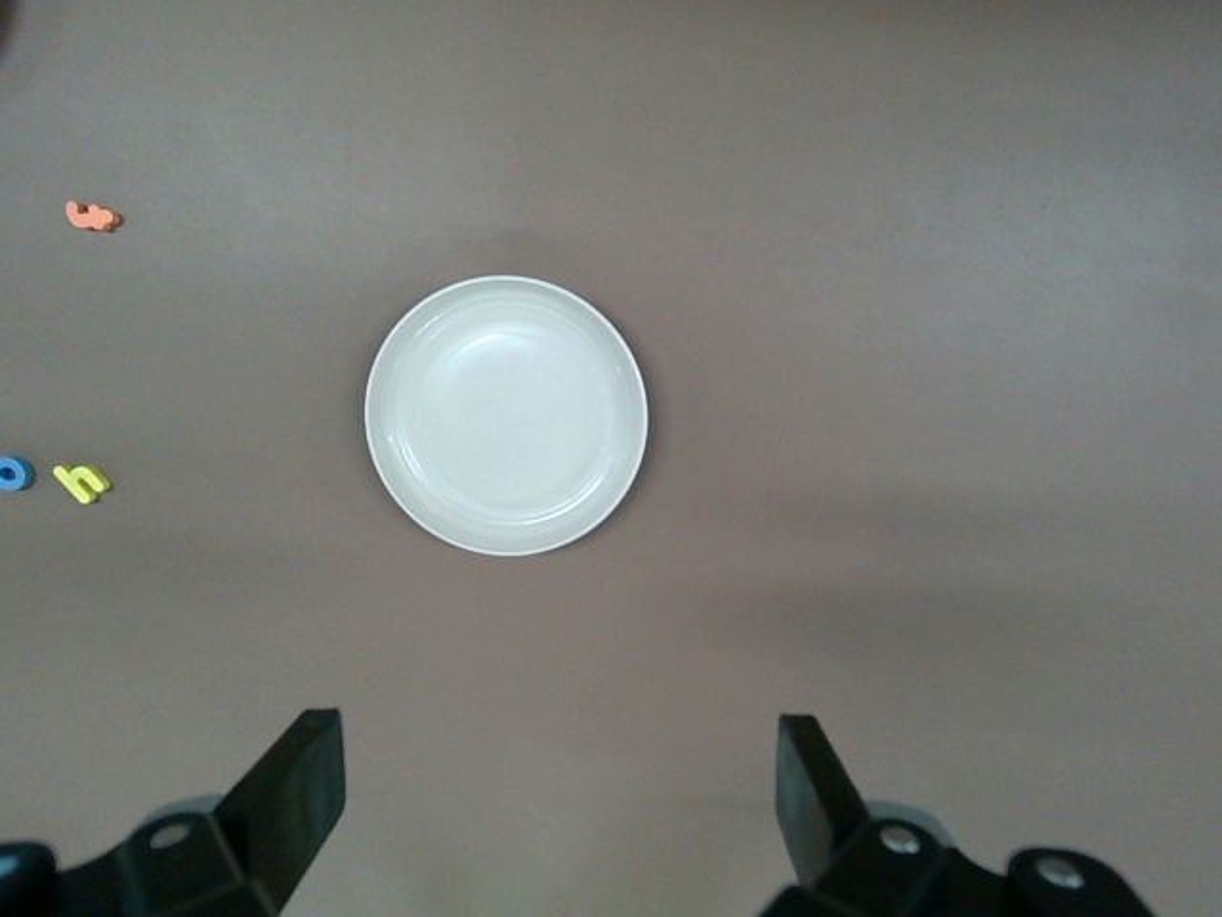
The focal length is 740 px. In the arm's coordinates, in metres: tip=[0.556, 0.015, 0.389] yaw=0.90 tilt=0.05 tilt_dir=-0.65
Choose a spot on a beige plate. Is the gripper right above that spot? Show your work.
Beige plate: at (506, 413)
Going straight down, the gripper lands at: (595, 456)
Error right in the image ≈ -0.063 m
Error up in the image ≈ 0.031 m
Image right, in the arm's axes = (cos(yaw), sin(yaw)) = (cos(0.90), sin(0.90)) = (0.622, 0.783)
Image up, in the arm's axes = (-sin(yaw), cos(yaw)) = (-0.783, 0.622)
Move = error right * image right + error up * image up = -0.063 * (0.622, 0.783) + 0.031 * (-0.783, 0.622) = (-0.063, -0.030) m
Goal = tip + move = (0.556, 0.015) + (-0.063, -0.030) = (0.493, -0.015) m
Distance to move = sqrt((-0.063)^2 + (-0.030)^2) = 0.070 m
Lined up (within 0.02 m)? 0.070 >= 0.02, so no
